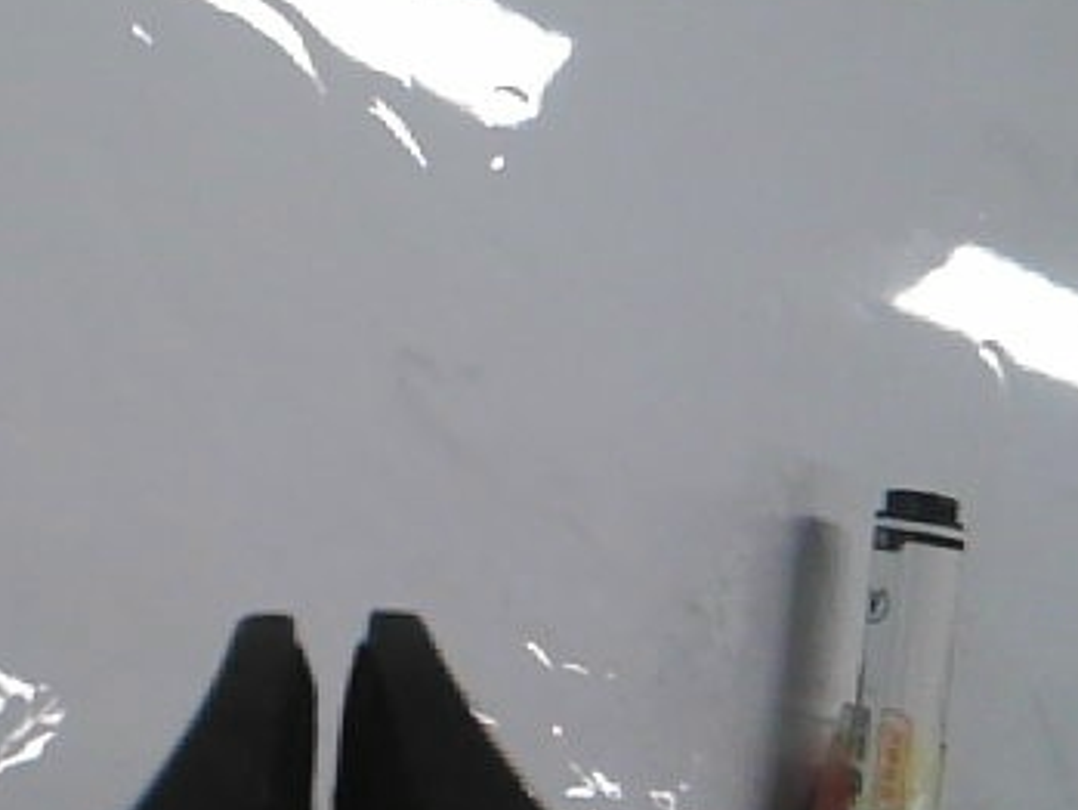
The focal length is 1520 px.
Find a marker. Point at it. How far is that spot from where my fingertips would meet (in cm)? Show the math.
Where the fingertips would meet: pixel (333, 724), depth ≈ 11.6 cm
Marker: pixel (888, 737), depth ≈ 28.9 cm
Forward = object depth - fingertip depth = 28.9 - 11.6 = 17.3 cm
Right of the fingertips ≈ 10.4 cm
Down from the fingertips ≈ 5.1 cm
Total distance = √(forward² + right² + down²) = √(17.3² + 10.4² + 5.1²) = 20.8 cm
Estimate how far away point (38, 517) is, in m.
0.230
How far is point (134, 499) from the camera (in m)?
0.237
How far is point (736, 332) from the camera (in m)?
0.299
